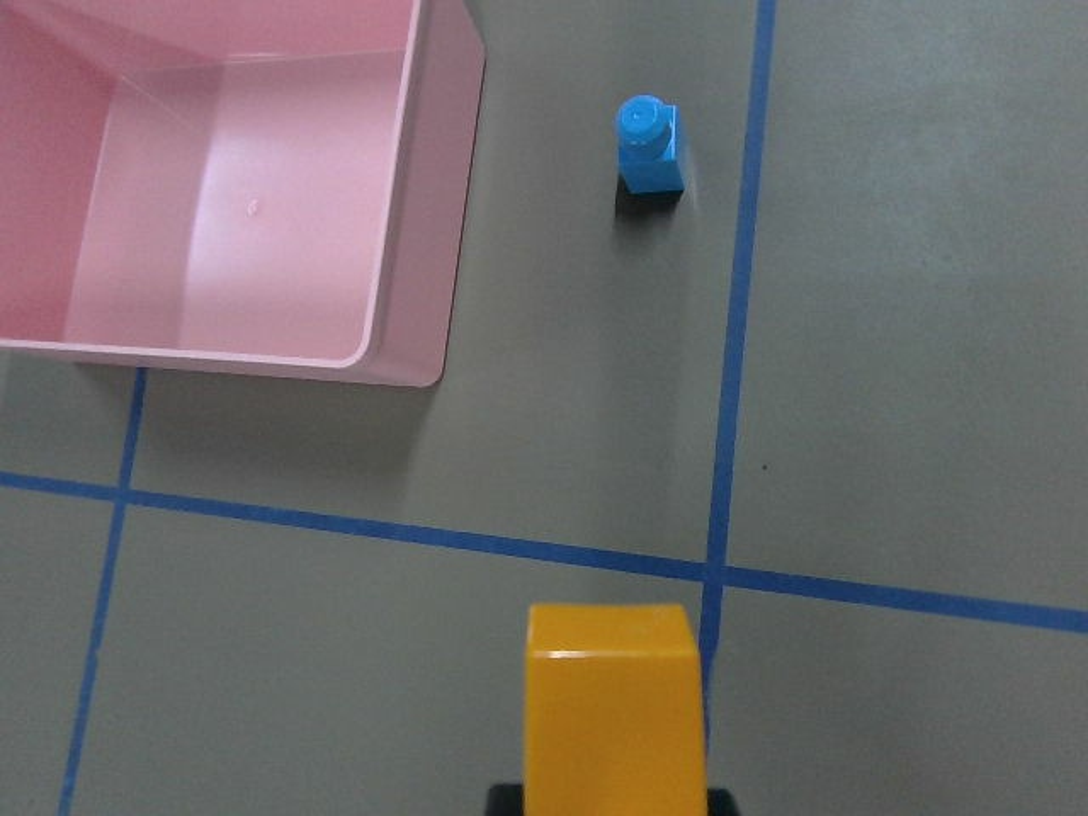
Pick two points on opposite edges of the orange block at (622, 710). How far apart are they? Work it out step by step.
Physical size ≈ 3.2 cm
Edge pixels: (526, 710), (701, 710)
Size in pixels = 701 − 526 = 175 px
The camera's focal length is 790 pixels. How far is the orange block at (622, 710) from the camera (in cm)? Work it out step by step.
Distance from the camera = focal length × physical size ÷ size in pixels = 790 × 3.2 ÷ 175 = 14.4 cm
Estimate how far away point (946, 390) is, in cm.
38.4
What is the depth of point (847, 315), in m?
0.404
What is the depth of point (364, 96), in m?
0.517
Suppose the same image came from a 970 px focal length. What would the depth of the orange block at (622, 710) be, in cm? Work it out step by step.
Distance from the camera = focal length × physical size ÷ size in pixels = 970 × 3.2 ÷ 175 = 17.7 cm
